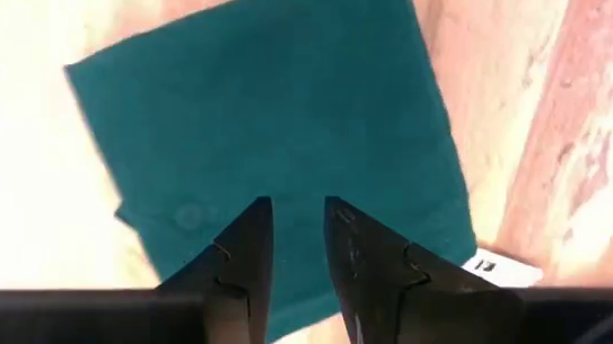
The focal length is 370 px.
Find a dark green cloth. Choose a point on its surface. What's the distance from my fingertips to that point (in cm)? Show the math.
Where the fingertips would meet: at (294, 208), depth ≈ 11.0 cm
Dark green cloth: at (269, 141), depth ≈ 13.2 cm
Forward = object depth - fingertip depth = 13.2 - 11.0 = 2.2 cm
Right of the fingertips ≈ -0.7 cm
Down from the fingertips ≈ -2.0 cm
Straight-line distance = sqrt(forward^2 + right^2 + down^2) = sqrt(2.2^2 + (-0.7)^2 + (-2.0)^2) = 3.1 cm
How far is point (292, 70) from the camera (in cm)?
12.4
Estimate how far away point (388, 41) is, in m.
0.121
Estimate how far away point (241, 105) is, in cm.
12.8
